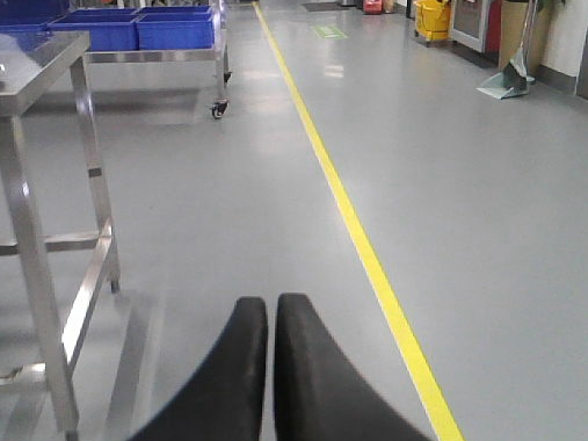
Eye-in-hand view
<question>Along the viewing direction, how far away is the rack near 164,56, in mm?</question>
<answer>It's roughly 3120 mm from the lens.</answer>
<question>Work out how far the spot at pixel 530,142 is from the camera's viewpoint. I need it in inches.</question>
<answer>Roughly 112.3 in from the viewpoint.</answer>
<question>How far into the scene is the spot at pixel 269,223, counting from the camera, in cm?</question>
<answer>212.3 cm.</answer>
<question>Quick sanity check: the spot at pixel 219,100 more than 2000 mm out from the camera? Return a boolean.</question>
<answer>true</answer>
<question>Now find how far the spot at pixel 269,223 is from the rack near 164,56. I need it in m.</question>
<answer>Roughly 1.495 m.</answer>
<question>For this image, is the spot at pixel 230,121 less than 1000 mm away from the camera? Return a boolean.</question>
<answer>false</answer>
